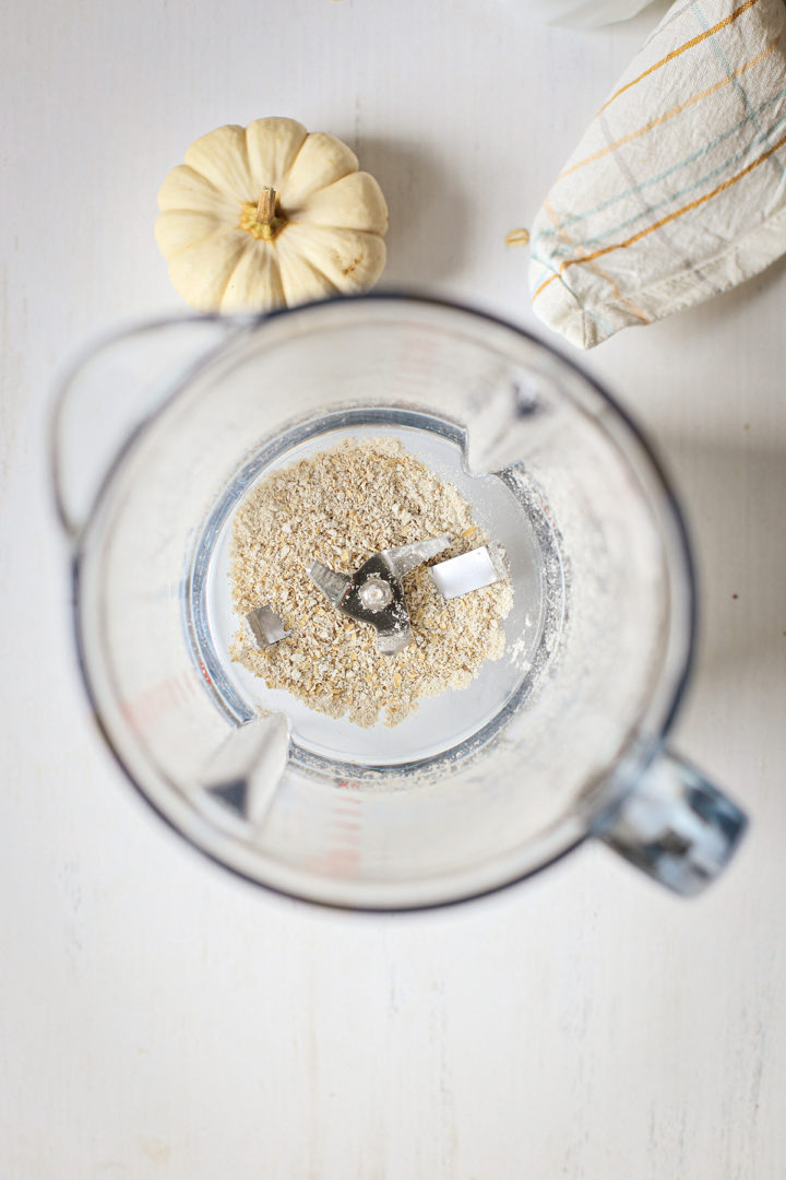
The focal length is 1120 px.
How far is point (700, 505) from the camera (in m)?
0.381
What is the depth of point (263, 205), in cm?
35.2
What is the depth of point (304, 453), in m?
0.377
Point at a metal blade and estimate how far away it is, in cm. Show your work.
Location: (414, 554)
Edges: (388, 563), (450, 541)
Size in pixels = sqrt((450 - 388)^2 + (563 - 541)^2) = 66 px
Real size ≈ 2.2 cm
Distance = focal length * real size / size in pixels = 1120 * 2.2 / 66 = 37.3 cm
